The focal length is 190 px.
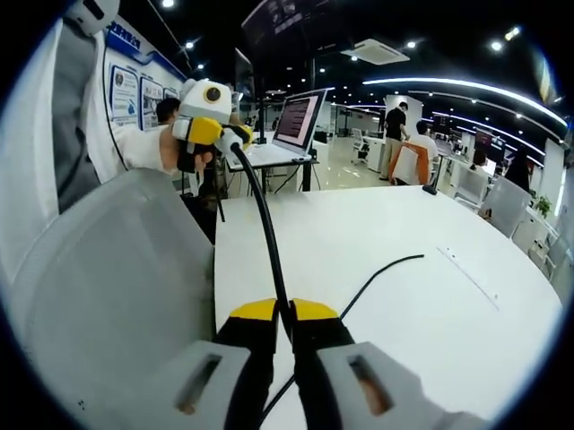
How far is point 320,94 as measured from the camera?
0.53 metres

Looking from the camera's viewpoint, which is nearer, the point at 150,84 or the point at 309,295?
the point at 309,295

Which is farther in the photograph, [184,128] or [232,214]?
[232,214]

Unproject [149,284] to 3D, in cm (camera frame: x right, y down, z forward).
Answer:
(-19.6, 9.8, 20.2)

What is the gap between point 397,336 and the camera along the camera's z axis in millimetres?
217

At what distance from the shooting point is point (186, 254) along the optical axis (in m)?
0.32

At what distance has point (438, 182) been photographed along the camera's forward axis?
2.74 meters

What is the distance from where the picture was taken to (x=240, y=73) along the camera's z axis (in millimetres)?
1137

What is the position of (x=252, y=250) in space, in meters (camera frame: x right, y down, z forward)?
(-0.078, 0.079, 0.418)

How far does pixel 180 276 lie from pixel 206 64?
483.1 cm

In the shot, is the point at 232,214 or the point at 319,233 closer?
the point at 319,233

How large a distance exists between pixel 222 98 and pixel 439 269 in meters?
0.56

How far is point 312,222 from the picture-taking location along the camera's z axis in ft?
1.74

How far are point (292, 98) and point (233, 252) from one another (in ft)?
2.24

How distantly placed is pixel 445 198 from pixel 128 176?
1265mm

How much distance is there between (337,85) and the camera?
4.51 meters

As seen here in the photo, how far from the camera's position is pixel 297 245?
1.438 ft
